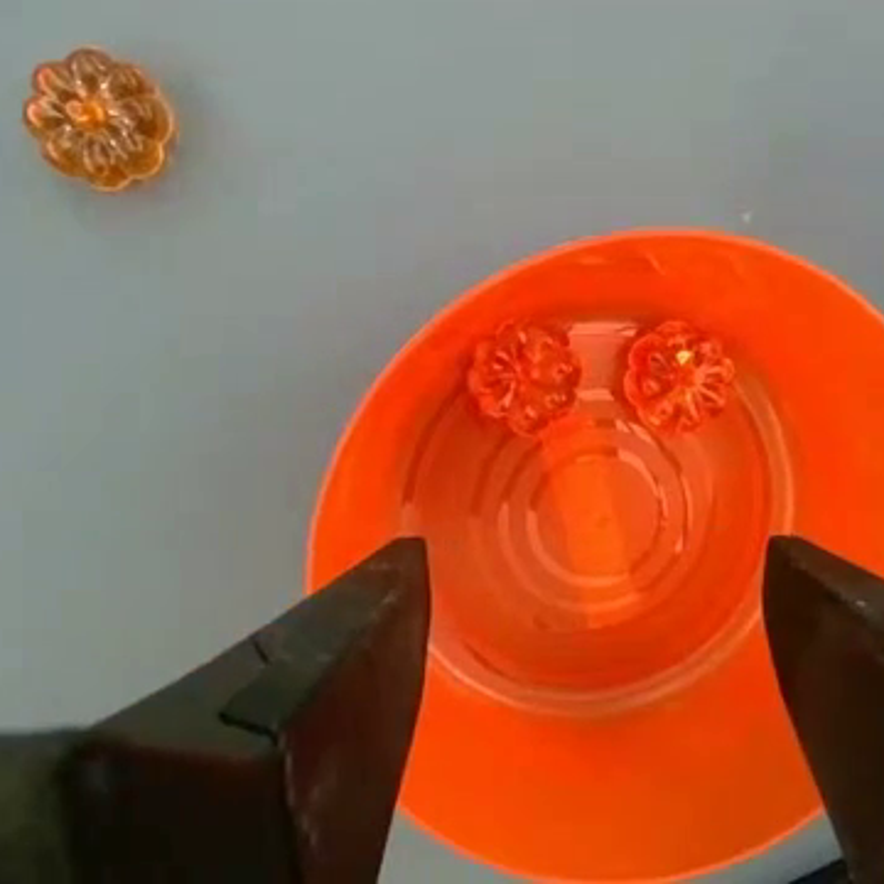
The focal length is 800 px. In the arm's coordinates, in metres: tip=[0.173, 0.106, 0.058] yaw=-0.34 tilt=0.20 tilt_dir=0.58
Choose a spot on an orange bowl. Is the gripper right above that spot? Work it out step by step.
Orange bowl: at (607, 764)
Going straight down, the gripper lands at: (535, 468)
Error right in the image ~ 0.013 m
Error up in the image ~ -0.060 m
Image right, in the arm's axes = (cos(yaw), sin(yaw)) = (cos(-0.34), sin(-0.34)) = (0.943, -0.333)
Image up, in the arm's axes = (-sin(yaw), cos(yaw)) = (0.333, 0.943)
Move = error right * image right + error up * image up = 0.013 * (0.943, -0.333) + (-0.060) * (0.333, 0.943) = (-0.008, -0.061) m
Target = tip + move = (0.173, 0.106) + (-0.008, -0.061) = (0.165, 0.045) m
Distance to move = sqrt((-0.008)**2 + (-0.061)**2) = 0.062 m
Lined up (within 0.02 m)? 0.062 >= 0.02, so no
